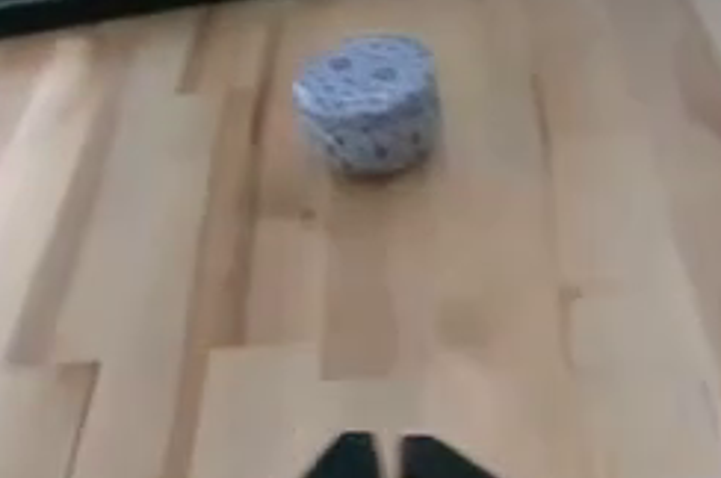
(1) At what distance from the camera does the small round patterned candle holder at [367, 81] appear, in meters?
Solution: Maybe 0.400 meters.
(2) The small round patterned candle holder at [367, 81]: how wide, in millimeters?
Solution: Roughly 55 millimeters.
